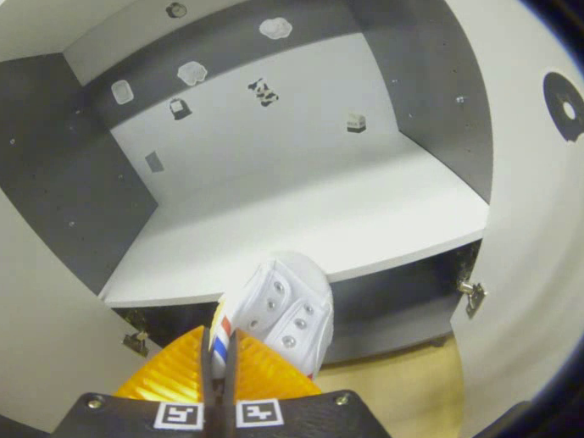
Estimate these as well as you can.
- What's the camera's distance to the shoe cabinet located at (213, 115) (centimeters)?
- 42.6 centimeters.
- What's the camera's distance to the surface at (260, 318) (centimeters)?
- 14.9 centimeters.
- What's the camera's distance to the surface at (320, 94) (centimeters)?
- 41.1 centimeters.
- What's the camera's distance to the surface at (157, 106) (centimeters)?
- 40.4 centimeters.
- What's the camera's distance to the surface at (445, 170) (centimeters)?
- 30.7 centimeters.
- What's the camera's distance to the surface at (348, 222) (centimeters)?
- 29.2 centimeters.
